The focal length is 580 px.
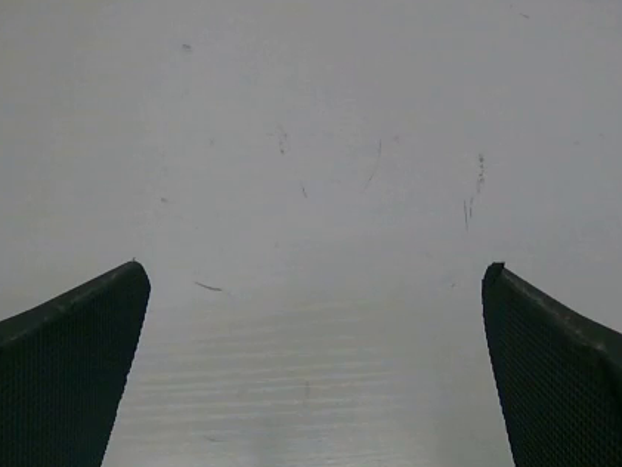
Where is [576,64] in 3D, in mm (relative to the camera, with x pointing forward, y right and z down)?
(323, 153, -97)

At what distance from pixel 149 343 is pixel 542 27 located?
0.937ft

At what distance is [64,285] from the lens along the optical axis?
0.280 meters

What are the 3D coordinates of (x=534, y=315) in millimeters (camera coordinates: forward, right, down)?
(108, 42, 15)

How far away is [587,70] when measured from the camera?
320mm

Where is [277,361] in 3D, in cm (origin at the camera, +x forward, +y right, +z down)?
(25.1, -1.4, 5.4)

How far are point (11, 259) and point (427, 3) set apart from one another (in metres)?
0.282

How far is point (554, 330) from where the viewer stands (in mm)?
99

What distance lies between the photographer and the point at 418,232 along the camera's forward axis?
0.276 m

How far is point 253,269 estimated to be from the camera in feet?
0.899

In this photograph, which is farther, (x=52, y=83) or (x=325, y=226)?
(x=52, y=83)

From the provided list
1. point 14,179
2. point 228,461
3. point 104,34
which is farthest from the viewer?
point 104,34

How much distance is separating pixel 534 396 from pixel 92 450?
88 mm

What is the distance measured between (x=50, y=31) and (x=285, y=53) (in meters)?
0.160

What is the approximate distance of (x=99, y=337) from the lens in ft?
0.401

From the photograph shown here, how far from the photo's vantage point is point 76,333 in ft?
0.363

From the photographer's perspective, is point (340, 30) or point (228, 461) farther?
point (340, 30)

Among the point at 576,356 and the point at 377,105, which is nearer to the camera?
the point at 576,356

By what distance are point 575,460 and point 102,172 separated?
279 millimetres

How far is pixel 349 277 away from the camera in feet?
0.877

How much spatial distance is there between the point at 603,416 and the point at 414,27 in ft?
1.019

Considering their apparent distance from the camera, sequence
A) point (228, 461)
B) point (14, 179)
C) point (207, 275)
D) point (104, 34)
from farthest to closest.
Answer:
point (104, 34) > point (14, 179) > point (207, 275) > point (228, 461)

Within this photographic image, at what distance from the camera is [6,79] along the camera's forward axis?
0.360 meters
